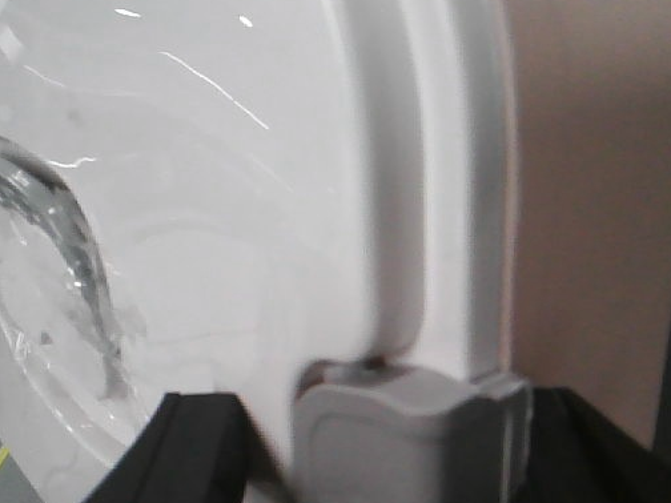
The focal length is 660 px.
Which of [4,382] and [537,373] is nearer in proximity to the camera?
[537,373]

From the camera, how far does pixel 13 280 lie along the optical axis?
21.9 centimetres

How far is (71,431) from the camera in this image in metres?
0.22

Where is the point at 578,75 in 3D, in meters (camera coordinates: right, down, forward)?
(0.032, -0.023, 0.085)

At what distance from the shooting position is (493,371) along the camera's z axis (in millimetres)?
89

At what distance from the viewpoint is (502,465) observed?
88mm

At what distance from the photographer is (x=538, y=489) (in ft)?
0.27

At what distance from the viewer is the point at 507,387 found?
3.43 inches

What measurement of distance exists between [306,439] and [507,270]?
3.8 centimetres

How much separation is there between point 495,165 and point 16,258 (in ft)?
0.55

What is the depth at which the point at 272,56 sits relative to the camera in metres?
0.09

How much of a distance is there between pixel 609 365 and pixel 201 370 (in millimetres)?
74

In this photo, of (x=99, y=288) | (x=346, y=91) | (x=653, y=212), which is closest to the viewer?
(x=346, y=91)

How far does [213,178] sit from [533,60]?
5.3cm

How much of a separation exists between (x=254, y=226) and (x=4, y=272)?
0.15m

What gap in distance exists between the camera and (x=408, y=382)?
0.09 meters

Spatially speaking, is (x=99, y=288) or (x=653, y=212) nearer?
(x=653, y=212)

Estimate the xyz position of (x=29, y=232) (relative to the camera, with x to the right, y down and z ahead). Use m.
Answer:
(-0.081, -0.005, 0.179)

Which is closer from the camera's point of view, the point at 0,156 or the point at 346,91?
the point at 346,91

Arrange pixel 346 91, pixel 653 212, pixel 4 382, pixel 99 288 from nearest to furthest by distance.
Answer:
pixel 346 91, pixel 653 212, pixel 99 288, pixel 4 382

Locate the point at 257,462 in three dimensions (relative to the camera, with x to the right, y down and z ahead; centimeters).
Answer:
(-1.3, 3.5, 11.0)

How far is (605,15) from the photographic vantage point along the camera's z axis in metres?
0.09
